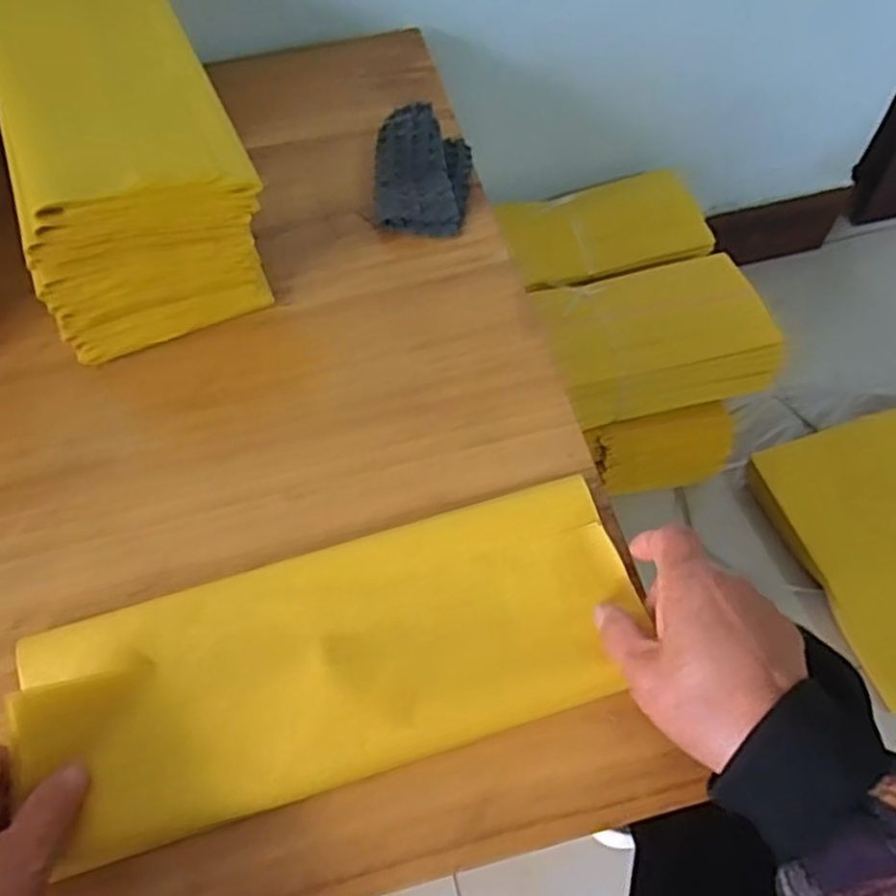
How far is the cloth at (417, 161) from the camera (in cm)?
57.0
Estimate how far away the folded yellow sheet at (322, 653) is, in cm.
38.0
